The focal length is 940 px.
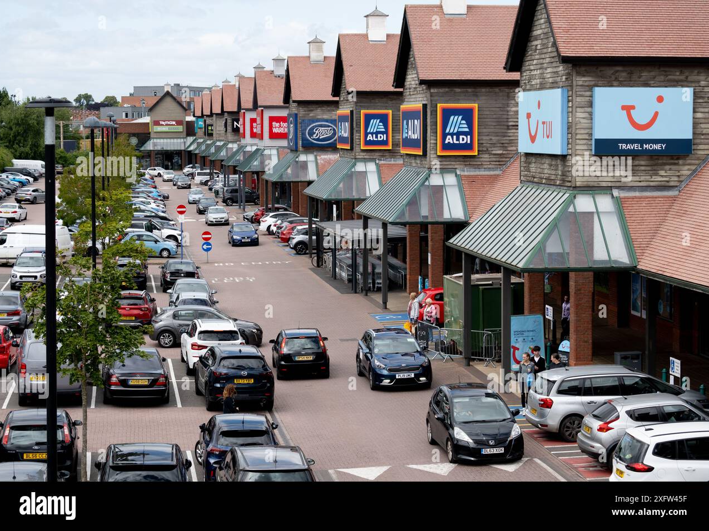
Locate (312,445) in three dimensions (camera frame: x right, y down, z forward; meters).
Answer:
(-0.93, 3.96, 20.69)

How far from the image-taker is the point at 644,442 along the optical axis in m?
15.2

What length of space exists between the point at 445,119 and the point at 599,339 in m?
10.0

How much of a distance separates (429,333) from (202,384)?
29.1 feet

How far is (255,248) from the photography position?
61.6 meters

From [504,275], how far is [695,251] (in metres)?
5.73

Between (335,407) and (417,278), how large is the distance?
53.8 feet

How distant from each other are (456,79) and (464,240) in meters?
9.64

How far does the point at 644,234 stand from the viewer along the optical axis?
23808mm

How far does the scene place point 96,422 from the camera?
22803 millimetres

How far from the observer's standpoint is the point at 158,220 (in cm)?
6273

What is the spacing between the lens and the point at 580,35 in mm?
24681

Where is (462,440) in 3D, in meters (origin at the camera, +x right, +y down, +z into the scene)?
(2.15, 3.46, 18.69)

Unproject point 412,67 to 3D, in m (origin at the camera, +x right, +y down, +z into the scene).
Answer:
(2.35, -7.98, 37.97)

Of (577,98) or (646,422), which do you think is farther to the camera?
(577,98)

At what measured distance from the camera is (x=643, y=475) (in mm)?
15007

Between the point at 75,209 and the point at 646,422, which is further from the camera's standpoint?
the point at 75,209

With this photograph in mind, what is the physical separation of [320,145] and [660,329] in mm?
32824

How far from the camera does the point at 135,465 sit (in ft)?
48.1

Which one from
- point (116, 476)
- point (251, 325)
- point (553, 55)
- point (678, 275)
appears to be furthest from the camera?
point (251, 325)

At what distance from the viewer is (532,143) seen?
26.7m

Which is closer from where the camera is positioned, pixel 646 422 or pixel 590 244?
pixel 646 422

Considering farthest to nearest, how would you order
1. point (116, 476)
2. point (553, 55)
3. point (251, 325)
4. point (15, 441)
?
point (251, 325)
point (553, 55)
point (15, 441)
point (116, 476)
